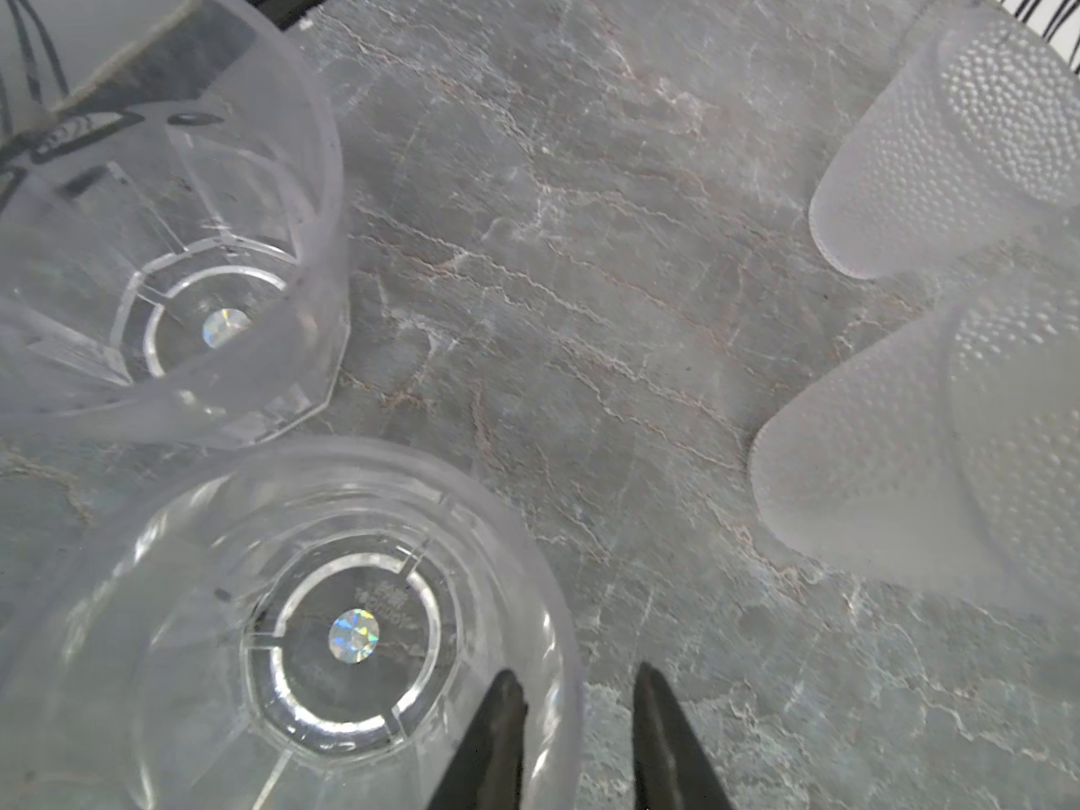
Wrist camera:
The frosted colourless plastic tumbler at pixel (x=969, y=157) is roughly 7 cm across.
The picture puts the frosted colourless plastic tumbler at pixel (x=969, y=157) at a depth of 18 cm.
